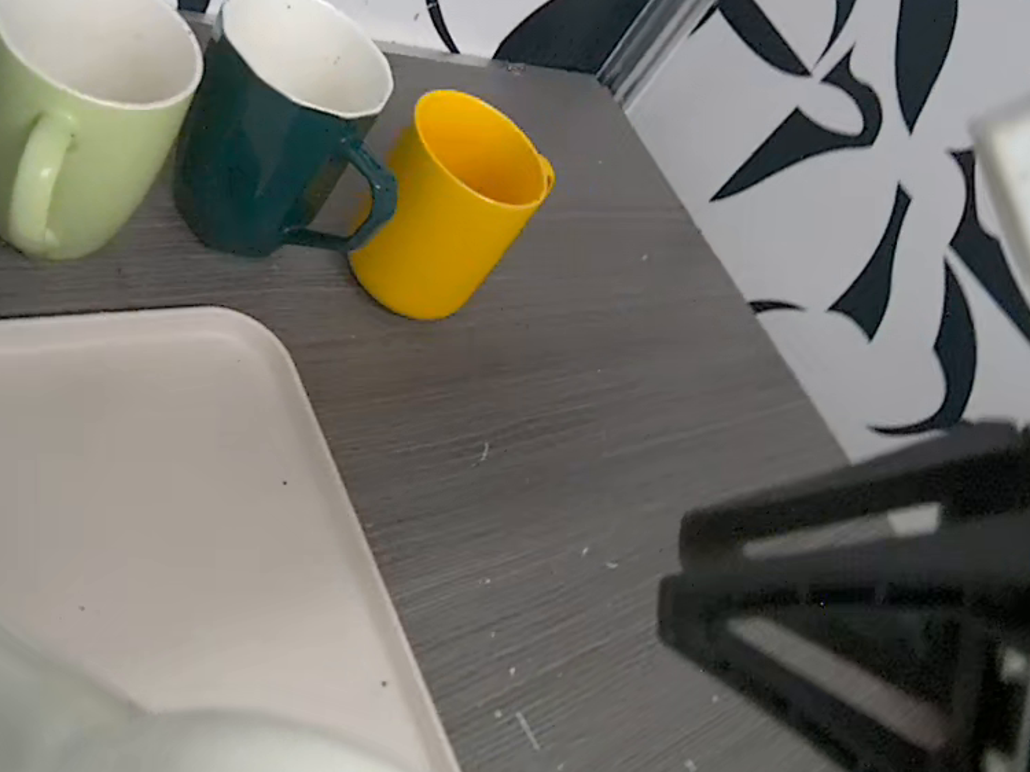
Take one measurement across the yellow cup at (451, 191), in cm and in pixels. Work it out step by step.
Real size ≈ 11.9 cm
Edges: (374, 297), (506, 117)
Size in the image = √((506 - 374)² + (297 - 117)²) = 223 px
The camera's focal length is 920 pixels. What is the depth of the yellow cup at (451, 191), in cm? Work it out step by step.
Distance from the camera = focal length × real size / size in the image = 920 × 11.9 / 223 = 49.1 cm
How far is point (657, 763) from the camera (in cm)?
44.7
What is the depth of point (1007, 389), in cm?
67.3
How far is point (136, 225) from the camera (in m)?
0.47
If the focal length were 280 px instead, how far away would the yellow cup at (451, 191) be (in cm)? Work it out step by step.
Distance from the camera = focal length × real size / size in the image = 280 × 11.9 / 223 = 14.9 cm
